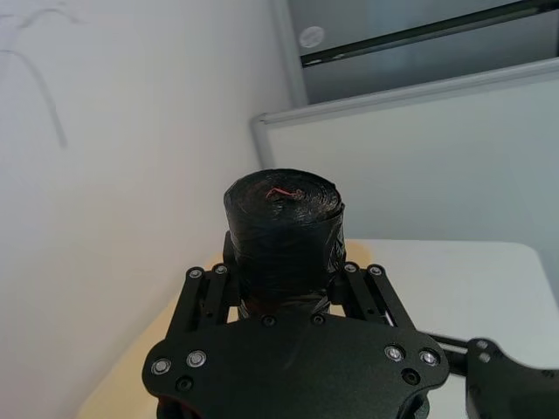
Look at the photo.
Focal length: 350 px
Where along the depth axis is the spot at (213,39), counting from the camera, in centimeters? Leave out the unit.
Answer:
63.5
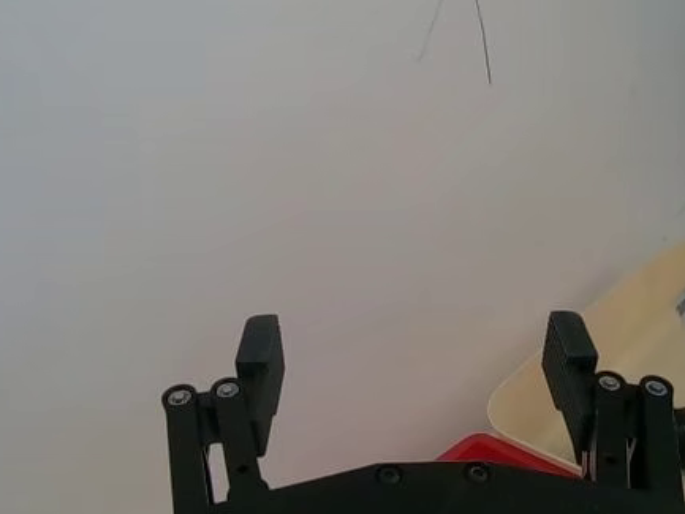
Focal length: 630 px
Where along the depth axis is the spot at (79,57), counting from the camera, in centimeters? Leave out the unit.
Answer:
39.5
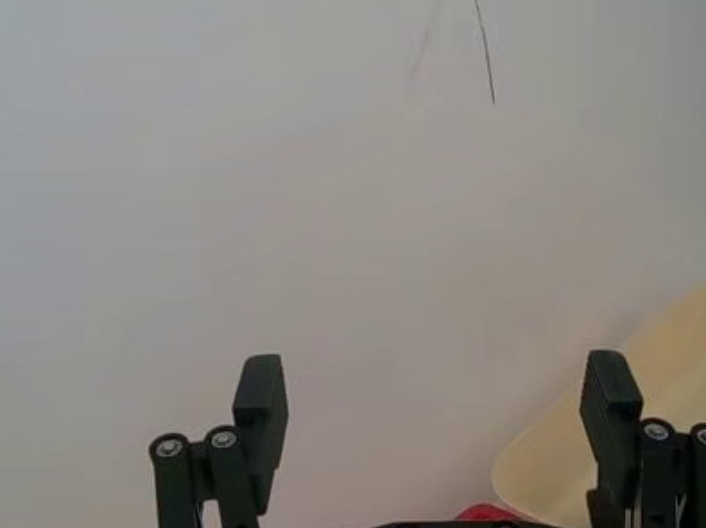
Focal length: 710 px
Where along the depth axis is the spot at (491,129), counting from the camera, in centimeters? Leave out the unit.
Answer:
56.0
